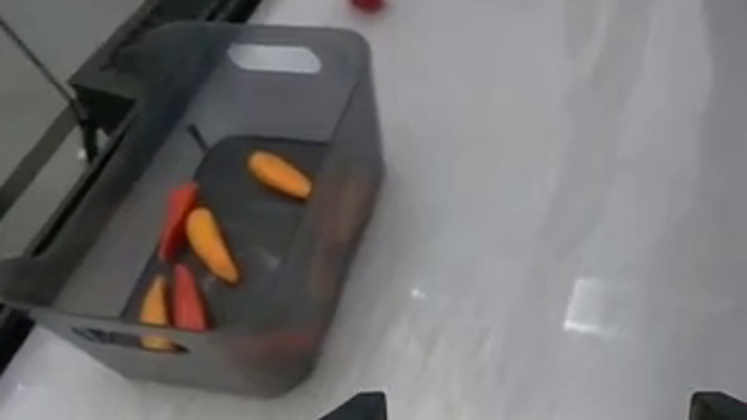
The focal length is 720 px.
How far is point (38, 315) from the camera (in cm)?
31.5
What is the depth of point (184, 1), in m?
1.013
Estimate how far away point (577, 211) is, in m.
0.410
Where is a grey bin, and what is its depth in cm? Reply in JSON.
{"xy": [270, 87], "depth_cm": 43.1}
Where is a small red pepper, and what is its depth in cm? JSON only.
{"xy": [186, 193], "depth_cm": 43.0}
